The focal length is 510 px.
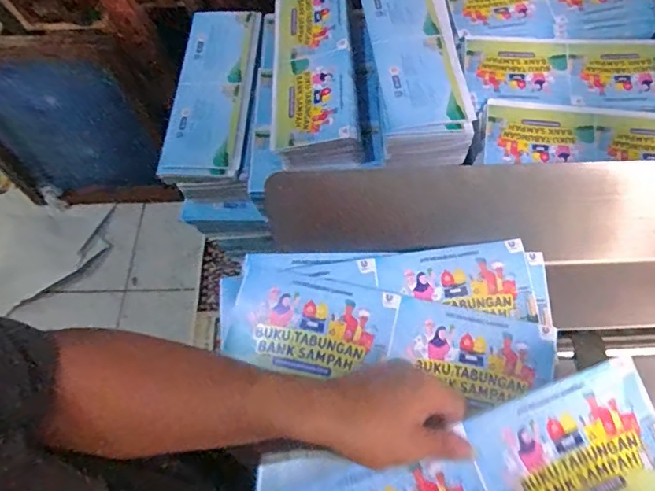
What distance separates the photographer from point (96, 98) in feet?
4.537

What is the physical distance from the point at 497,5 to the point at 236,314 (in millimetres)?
619

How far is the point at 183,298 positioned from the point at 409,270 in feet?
3.647

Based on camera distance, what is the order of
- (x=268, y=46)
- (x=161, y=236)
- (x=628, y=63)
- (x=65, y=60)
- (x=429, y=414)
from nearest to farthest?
(x=429, y=414) < (x=628, y=63) < (x=268, y=46) < (x=65, y=60) < (x=161, y=236)

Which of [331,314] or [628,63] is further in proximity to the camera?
[628,63]

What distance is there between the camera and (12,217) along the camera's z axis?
1.747 m

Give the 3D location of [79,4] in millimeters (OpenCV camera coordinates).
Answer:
(-519, -517, 1152)

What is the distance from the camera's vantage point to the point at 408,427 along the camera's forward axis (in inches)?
14.99

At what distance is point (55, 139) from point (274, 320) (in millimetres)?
1329

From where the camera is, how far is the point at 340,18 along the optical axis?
76.5cm

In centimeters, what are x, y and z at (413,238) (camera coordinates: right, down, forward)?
(9.6, -0.7, 55.0)

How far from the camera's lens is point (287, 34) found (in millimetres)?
795

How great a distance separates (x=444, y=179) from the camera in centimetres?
51.6

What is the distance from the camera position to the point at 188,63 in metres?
0.879

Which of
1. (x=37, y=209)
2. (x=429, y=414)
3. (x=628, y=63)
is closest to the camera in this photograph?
(x=429, y=414)

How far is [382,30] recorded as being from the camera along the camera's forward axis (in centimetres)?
72.2

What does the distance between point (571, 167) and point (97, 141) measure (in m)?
1.374

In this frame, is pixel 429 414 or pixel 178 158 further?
pixel 178 158

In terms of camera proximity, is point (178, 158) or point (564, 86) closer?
point (564, 86)

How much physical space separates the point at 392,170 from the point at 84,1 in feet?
3.150

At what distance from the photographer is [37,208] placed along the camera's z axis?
171.5 cm

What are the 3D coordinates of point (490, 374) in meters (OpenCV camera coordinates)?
(0.153, 0.119, 0.467)

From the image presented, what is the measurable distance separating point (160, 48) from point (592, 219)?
109.7cm
